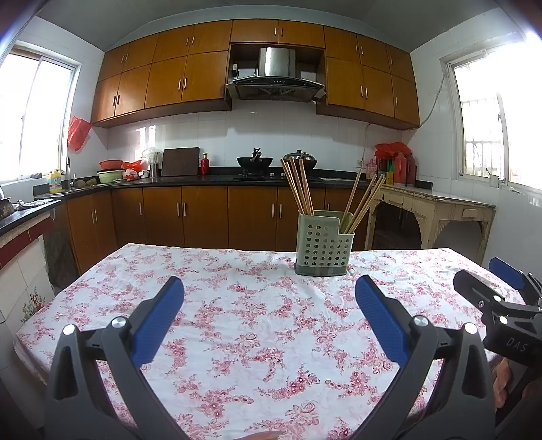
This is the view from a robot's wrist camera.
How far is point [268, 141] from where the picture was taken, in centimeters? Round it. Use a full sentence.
From the look of it, point [268, 141] is 198 cm from the camera.
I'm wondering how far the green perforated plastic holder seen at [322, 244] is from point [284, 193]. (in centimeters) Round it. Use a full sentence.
The direct distance between point [284, 193] and the green perforated plastic holder seen at [322, 244] works out to 114 cm.
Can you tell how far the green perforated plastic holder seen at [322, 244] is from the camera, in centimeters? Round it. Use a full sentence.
The green perforated plastic holder seen at [322, 244] has a depth from the camera of 44 cm.
